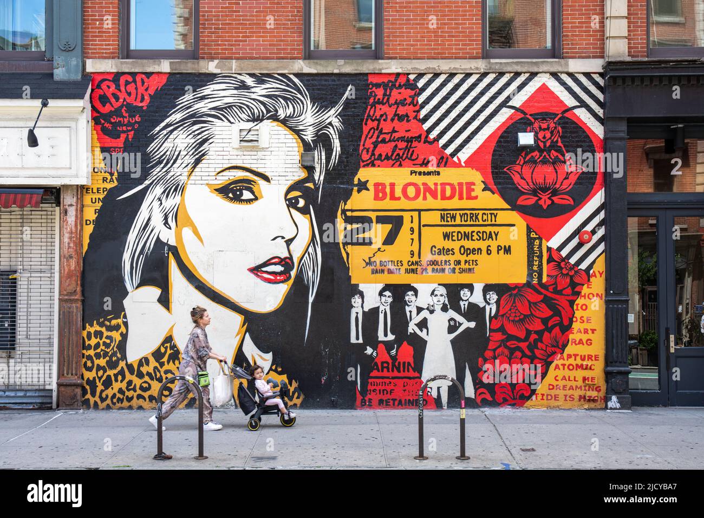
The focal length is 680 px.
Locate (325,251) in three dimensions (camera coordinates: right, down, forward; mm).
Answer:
(-451, -132, 11477)

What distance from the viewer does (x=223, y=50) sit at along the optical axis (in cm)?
1162

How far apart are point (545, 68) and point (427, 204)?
3024 millimetres

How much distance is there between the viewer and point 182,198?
11.5 metres

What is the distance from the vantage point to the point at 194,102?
1156 cm

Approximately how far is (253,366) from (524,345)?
4.49 m

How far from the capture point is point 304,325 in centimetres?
1142

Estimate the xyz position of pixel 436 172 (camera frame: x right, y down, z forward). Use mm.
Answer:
(1428, -1464, 11484)

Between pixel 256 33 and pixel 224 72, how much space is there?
0.87 metres

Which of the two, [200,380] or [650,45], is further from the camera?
[650,45]

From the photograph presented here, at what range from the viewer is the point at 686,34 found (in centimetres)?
1178

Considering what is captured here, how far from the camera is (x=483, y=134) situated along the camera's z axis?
37.8ft

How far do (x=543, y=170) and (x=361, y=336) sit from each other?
416cm

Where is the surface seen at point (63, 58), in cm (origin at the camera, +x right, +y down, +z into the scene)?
(-486, -336, 1146)

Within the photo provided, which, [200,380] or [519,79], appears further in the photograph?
[519,79]

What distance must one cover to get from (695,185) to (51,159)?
1089 centimetres

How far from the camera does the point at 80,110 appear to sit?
11.2 m

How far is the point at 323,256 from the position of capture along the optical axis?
1148 centimetres

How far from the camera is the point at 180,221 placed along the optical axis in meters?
11.5

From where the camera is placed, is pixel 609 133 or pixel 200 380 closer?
pixel 200 380

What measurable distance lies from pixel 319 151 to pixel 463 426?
17.7 ft
